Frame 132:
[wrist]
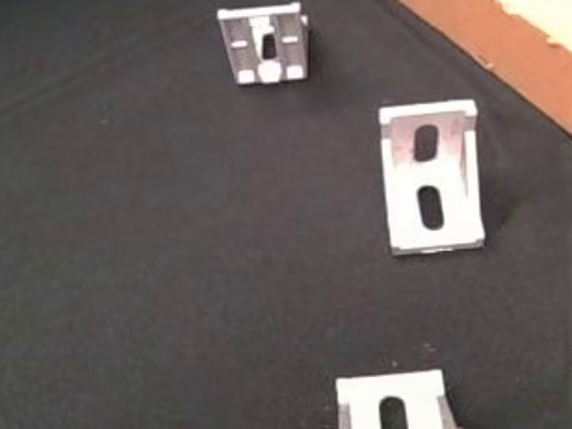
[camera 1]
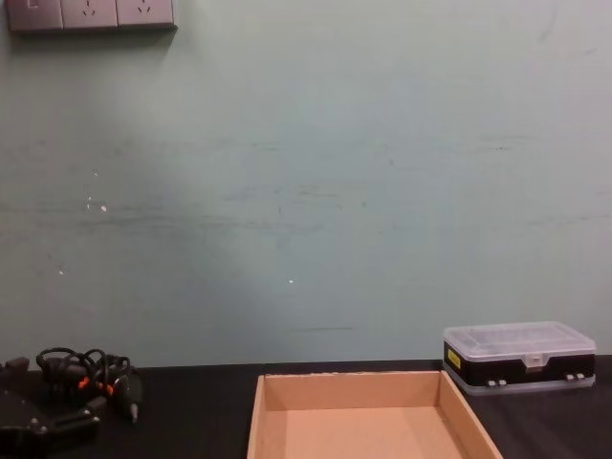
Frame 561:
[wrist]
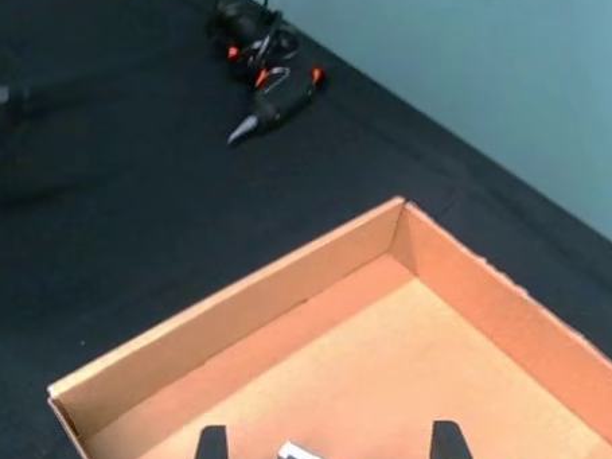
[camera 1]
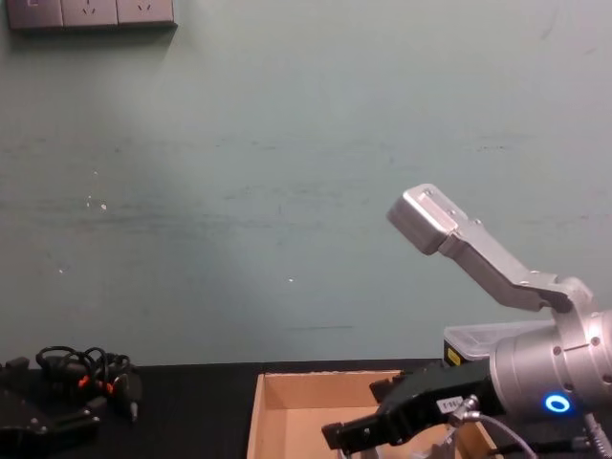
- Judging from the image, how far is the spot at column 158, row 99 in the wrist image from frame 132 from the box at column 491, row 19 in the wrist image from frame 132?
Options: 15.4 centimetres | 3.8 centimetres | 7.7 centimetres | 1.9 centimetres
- 15.4 centimetres
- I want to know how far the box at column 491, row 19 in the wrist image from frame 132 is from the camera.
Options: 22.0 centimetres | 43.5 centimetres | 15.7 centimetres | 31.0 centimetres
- 31.0 centimetres
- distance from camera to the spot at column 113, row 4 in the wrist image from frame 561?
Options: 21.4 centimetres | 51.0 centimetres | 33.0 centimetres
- 51.0 centimetres
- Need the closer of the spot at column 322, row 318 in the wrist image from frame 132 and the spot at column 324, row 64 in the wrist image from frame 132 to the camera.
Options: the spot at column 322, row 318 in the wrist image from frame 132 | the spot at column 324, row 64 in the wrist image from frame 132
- the spot at column 322, row 318 in the wrist image from frame 132
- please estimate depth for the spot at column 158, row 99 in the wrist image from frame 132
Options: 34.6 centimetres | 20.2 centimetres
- 34.6 centimetres
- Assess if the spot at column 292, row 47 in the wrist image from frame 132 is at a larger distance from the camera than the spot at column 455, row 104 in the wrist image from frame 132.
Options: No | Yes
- Yes
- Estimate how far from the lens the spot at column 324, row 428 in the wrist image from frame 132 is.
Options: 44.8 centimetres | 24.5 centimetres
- 24.5 centimetres
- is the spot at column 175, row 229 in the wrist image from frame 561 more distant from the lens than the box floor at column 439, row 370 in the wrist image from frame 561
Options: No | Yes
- Yes
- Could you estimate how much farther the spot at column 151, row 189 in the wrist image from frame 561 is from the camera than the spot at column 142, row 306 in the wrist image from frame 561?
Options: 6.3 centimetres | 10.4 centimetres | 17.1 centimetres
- 6.3 centimetres
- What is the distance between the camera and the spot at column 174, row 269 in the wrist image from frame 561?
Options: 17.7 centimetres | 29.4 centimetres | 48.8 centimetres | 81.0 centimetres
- 29.4 centimetres
